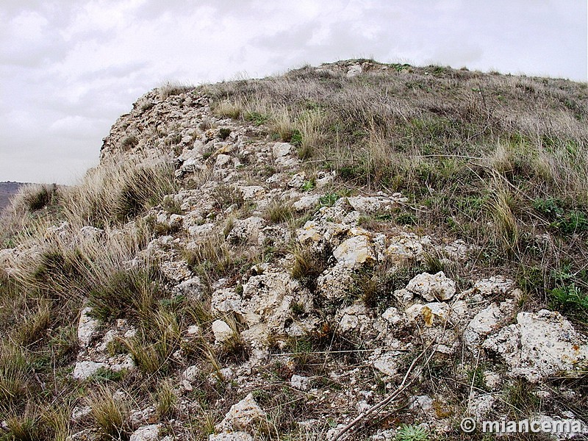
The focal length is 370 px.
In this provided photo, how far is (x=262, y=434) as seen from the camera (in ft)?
7.95

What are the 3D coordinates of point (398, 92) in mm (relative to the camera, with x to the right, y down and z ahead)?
(2975, -3622, 10477)

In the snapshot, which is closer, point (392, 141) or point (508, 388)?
point (508, 388)

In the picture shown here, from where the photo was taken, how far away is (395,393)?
2.54m

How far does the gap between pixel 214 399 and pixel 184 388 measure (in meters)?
0.30

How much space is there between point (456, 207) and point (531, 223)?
2.26ft

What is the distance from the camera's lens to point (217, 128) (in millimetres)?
7836

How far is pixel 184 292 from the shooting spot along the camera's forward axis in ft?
12.7

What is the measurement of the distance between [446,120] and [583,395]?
5.41 metres

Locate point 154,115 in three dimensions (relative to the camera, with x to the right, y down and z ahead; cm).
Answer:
(-393, -297, 1040)

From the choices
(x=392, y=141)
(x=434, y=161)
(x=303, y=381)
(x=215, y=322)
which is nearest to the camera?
(x=303, y=381)

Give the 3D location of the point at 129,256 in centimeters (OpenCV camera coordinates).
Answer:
(-200, 43, 449)

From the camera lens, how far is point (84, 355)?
3465mm

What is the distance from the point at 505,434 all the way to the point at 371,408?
0.79 m

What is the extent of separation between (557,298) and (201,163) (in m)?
5.64

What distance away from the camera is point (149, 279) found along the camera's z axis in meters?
4.07

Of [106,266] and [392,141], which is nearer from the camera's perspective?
[106,266]

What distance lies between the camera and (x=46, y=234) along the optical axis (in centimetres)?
537

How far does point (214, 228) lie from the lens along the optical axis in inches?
185

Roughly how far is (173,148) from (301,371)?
6.15 meters

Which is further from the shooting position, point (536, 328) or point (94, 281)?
point (94, 281)

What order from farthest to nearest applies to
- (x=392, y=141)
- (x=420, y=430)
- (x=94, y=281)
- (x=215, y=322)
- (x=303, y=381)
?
(x=392, y=141) → (x=94, y=281) → (x=215, y=322) → (x=303, y=381) → (x=420, y=430)

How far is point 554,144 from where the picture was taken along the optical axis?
5203 mm
